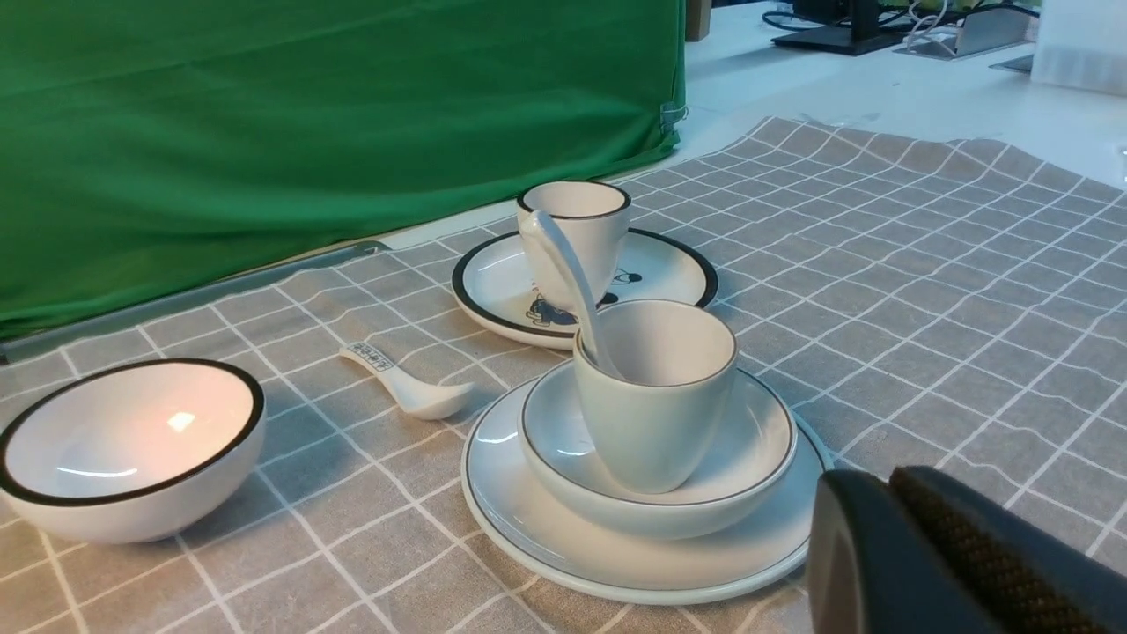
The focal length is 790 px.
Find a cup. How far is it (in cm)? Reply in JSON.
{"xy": [651, 410], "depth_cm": 33.8}
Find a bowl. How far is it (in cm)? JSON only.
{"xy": [130, 450], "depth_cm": 39.5}
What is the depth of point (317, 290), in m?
0.60
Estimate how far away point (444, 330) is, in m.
0.55
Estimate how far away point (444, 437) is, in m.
0.44
